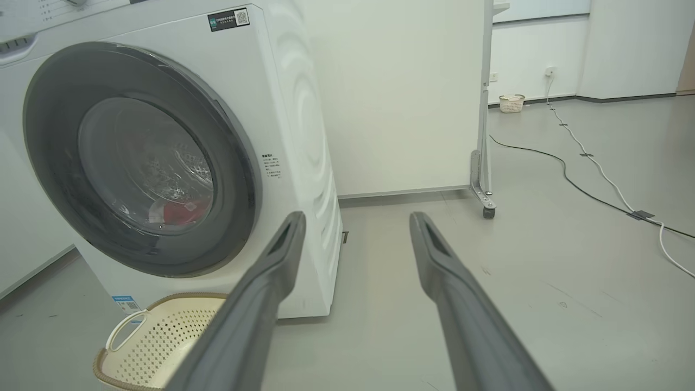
How far away from the viewer does the spot at <585, 304> sit? In cm, please. -> about 58.1 centimetres
how far away is the spot at <106, 250> from the camera in this shot
In cm, please. -> about 55.0 centimetres
is the camera less than 46 centimetres away from the spot at <337, 110>
(yes/no) -> no
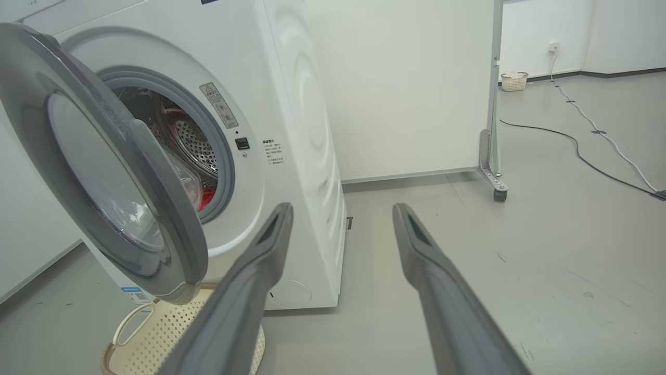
How far away from the viewer does the spot at <60, 143> sit? In cm, please. -> about 44.4 centimetres
how far away is the spot at <235, 41> from the camera in this shot
In cm, please. -> about 36.9 centimetres
is the camera less than 20 centimetres away from the spot at <584, 322>
(yes/no) -> no
